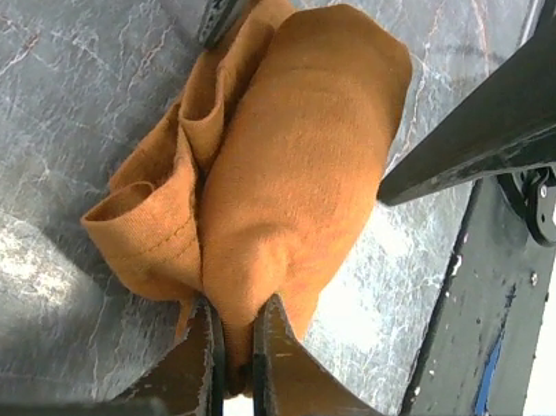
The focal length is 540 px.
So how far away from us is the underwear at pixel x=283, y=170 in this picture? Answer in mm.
approx. 137 mm
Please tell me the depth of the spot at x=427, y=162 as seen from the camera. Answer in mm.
approx. 161 mm
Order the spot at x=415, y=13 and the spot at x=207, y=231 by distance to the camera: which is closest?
the spot at x=207, y=231
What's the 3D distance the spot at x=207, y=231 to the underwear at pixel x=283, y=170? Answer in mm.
approx. 24 mm
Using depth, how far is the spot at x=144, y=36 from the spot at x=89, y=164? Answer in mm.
approx. 43 mm
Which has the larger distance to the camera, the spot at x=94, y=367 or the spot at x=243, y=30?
the spot at x=243, y=30
